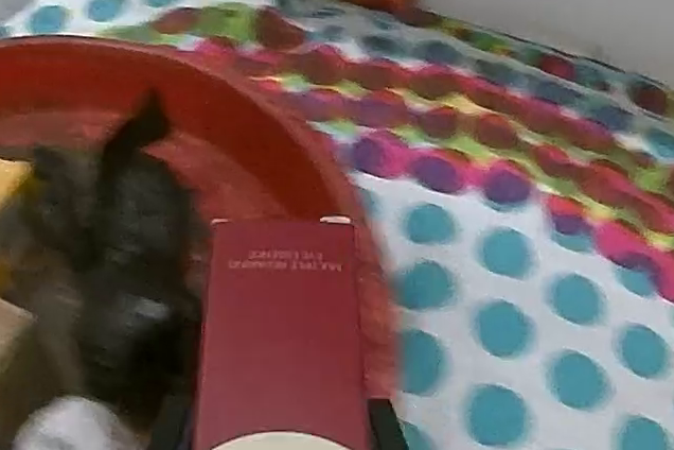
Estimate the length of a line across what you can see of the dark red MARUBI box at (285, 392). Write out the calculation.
Physical span ≈ 2.7 cm
Endpoints: (197, 392), (366, 392)
Span in the image = 366 - 197 = 169 px
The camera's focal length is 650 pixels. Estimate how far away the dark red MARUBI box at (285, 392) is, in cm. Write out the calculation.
Distance from the camera = focal length · physical span / span in the image = 650 · 2.7 / 169 = 10.4 cm
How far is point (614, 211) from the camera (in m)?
0.268
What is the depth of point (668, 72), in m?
0.334
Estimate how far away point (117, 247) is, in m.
0.217
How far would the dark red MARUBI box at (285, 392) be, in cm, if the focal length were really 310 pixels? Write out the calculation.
Distance from the camera = focal length · physical span / span in the image = 310 · 2.7 / 169 = 5.0 cm
